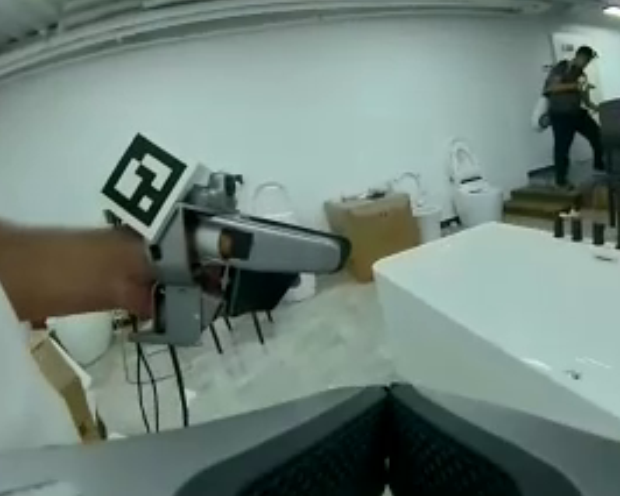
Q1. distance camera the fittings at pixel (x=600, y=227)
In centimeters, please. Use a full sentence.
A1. The distance between the lens and the fittings at pixel (x=600, y=227) is 103.0cm.

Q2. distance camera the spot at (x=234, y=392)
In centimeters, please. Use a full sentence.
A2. The distance between the lens and the spot at (x=234, y=392) is 193.2cm.

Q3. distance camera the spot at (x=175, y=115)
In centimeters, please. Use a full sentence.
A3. The distance between the lens and the spot at (x=175, y=115) is 317.0cm.

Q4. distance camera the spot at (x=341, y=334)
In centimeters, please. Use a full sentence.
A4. The distance between the lens and the spot at (x=341, y=334) is 222.8cm.

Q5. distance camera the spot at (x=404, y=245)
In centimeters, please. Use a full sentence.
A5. The distance between the lens and the spot at (x=404, y=245) is 292.5cm.

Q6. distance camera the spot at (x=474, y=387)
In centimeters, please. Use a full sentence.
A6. The distance between the lens and the spot at (x=474, y=387) is 90.4cm.

